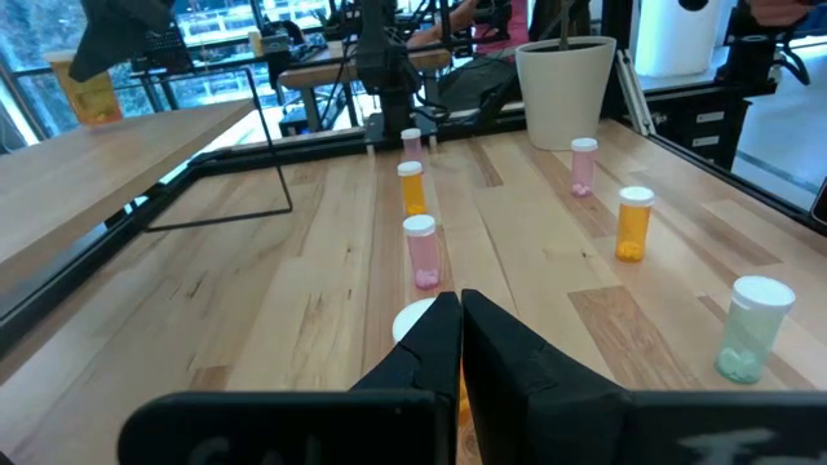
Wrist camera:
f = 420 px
Is the white cap at (763, 292) located on the left relative to the gripper in this image?
=> No.
Quick check: fingertips to the white cap at (763, 292), along the approach axis, how far?
=> The white cap at (763, 292) is 10.4cm ahead.
